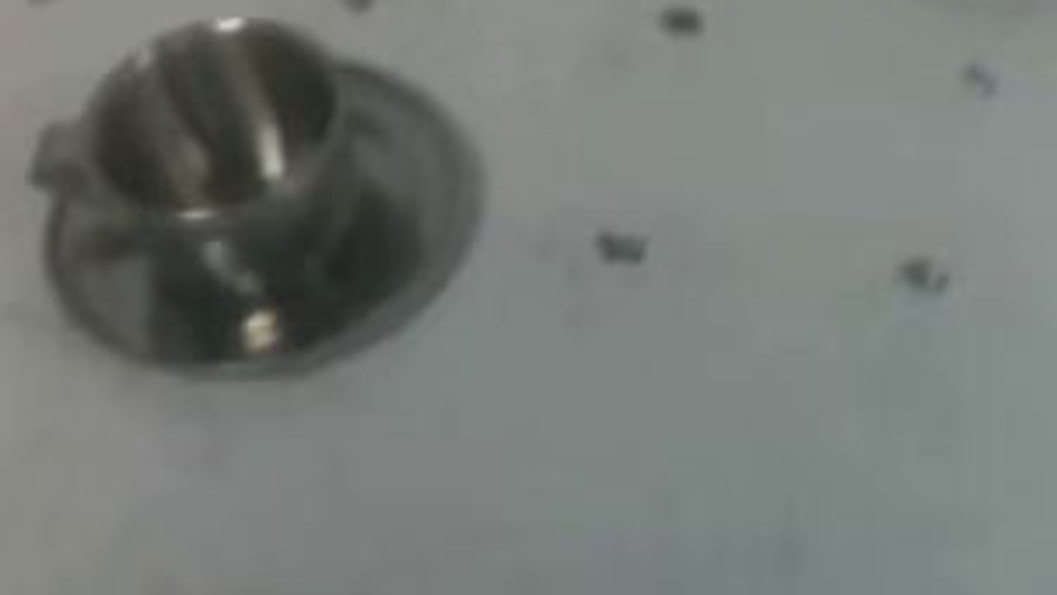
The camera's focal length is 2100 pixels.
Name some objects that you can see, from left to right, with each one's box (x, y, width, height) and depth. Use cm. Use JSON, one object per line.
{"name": "stainless steel cup", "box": [35, 18, 329, 283], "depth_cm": 48.2}
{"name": "metal saucer", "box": [46, 63, 437, 315], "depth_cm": 49.2}

